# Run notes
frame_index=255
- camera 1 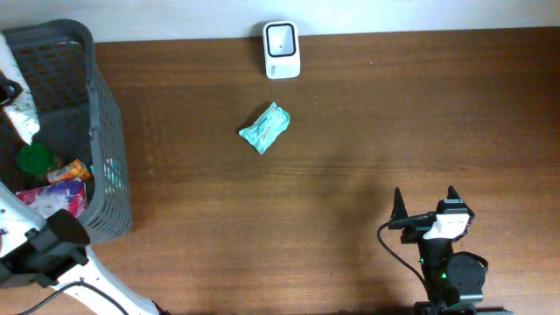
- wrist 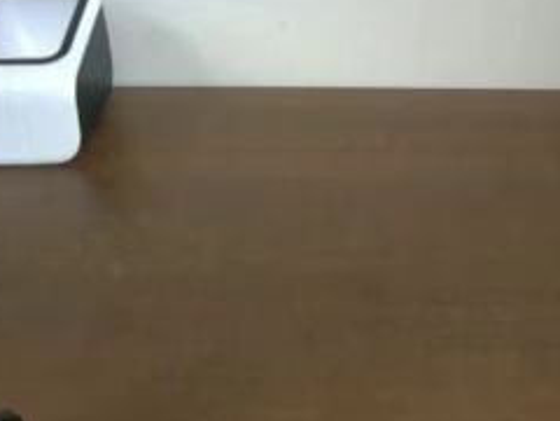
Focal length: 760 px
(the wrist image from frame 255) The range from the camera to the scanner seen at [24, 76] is 51.9 cm.
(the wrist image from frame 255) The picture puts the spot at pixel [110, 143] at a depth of 56.8 cm.
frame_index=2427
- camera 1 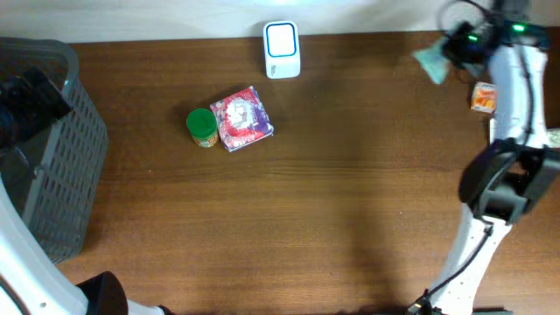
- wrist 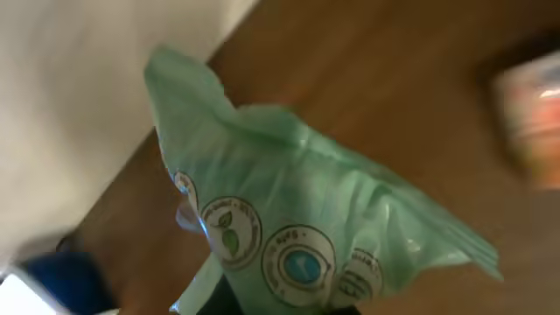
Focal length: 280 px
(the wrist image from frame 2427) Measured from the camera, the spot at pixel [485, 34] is 19.5 cm away.
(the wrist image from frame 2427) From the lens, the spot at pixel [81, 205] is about 38.2 cm away.
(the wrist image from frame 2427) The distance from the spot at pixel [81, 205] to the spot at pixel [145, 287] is 14.1 cm.
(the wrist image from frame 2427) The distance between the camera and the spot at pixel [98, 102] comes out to 24.7 cm.
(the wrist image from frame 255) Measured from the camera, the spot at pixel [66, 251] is 45.1 cm away.
